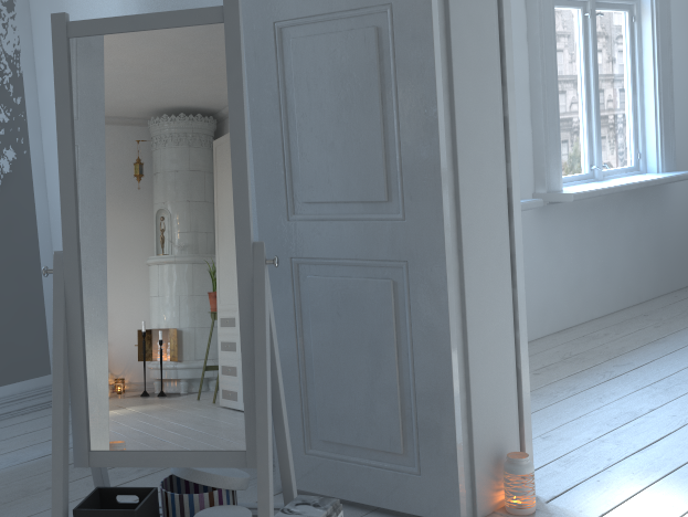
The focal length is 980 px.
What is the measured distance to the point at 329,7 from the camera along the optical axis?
281 cm

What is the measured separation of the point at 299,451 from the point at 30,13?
7.85ft

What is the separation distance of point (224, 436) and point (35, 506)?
1.13 metres

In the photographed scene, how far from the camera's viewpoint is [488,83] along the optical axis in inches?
111

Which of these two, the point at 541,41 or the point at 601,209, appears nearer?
the point at 541,41

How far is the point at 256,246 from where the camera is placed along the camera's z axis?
92.2 inches

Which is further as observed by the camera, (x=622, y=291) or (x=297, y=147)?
(x=622, y=291)

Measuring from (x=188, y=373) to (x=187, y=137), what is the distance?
0.58m

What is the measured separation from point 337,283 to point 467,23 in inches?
33.0

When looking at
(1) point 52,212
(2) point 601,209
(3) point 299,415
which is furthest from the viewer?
(2) point 601,209

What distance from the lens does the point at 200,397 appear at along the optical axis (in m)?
2.38

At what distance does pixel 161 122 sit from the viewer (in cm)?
237

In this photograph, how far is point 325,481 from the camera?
3073 millimetres

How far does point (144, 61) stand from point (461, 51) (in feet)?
2.94

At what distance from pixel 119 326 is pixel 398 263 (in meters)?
0.83

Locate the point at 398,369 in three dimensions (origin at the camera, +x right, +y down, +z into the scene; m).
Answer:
(0.15, 0.32, 2.87)

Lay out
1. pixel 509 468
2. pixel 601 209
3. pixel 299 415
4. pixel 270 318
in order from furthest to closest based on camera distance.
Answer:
pixel 601 209 → pixel 299 415 → pixel 509 468 → pixel 270 318

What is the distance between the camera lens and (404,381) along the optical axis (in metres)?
2.86

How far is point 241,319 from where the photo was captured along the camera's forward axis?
7.71 feet

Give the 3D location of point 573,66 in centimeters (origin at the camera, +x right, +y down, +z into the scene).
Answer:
(126, -106, 545)

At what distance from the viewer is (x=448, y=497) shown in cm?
282

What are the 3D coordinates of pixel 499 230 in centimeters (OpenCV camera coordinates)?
(45, -8, 289)

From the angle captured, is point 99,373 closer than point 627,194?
Yes
